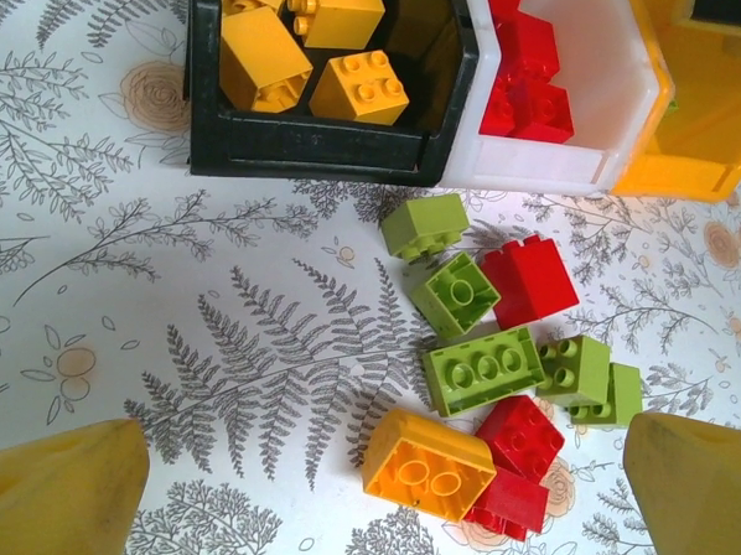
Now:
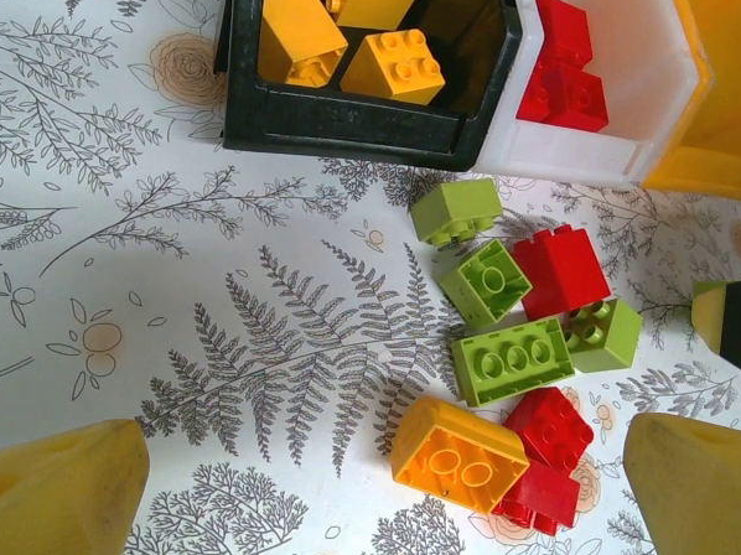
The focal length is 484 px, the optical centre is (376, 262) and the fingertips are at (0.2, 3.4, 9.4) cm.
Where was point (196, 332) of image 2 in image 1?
[169, 354]
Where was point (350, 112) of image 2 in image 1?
[313, 135]
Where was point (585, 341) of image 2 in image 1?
[561, 355]
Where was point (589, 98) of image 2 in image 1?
[554, 110]
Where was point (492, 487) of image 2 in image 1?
[463, 496]
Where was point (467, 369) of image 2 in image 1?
[438, 381]
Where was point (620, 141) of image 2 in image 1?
[585, 151]
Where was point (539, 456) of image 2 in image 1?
[509, 464]
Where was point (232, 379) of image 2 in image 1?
[205, 398]
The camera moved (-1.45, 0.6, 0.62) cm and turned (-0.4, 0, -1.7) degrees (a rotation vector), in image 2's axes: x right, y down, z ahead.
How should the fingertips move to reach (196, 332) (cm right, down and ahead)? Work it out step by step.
Same point in image 1: (169, 354)
Lens distortion: small
Without the rotation = (169, 354) rotated by (0.4, 0, 1.7) degrees = (167, 344)
Disparity in x = 167 - 196 = -29 px
Pixels from centre = 167 - 376 = -209 px
Depth = (focal length * move right - pixels from centre * move ahead) / disparity = (484 * (-1.45) - (-209) * 0.62) / (-29) = (-701.8 - (-129.58)) / (-29) = -572.22 / (-29) = 19.7 cm
Right of the camera = (x - centre x) * depth / focal length = (196 - 376) * 19.7 / 484 = -7.3 cm
Down from the camera = (y - centre y) * depth / focal length = (332 - 262) * 19.7 / 484 = 2.8 cm
From the fingertips = (right, down, depth) - fingertips = (-7.3, 2.8, 19.7) - (0.2, 3.4, 9.4) = (-7.5, -0.6, 10.3) cm
Between the fingers? no
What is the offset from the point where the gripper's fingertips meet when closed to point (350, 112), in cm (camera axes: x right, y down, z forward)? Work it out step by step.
Same point in image 1: (313, 135)
Lens distortion: small
Without the rotation = (313, 135) rotated by (0.4, 0, 1.7) degrees = (317, 130)
Disparity in x = 317 - 350 = -33 px
Pixels from centre = 317 - 376 = -59 px
Depth = (focal length * move right - pixels from centre * move ahead) / disparity = (484 * (-1.45) - (-59) * 0.62) / (-33) = (-701.8 - (-36.58)) / (-33) = -665.22 / (-33) = 20.2 cm
Right of the camera = (x - centre x) * depth / focal length = (350 - 376) * 20.2 / 484 = -1.1 cm
Down from the camera = (y - centre y) * depth / focal length = (112 - 262) * 20.2 / 484 = -6.3 cm
From the fingertips = (right, down, depth) - fingertips = (-1.1, -6.3, 20.2) - (0.2, 3.4, 9.4) = (-1.3, -9.7, 10.8) cm
Between the fingers? no
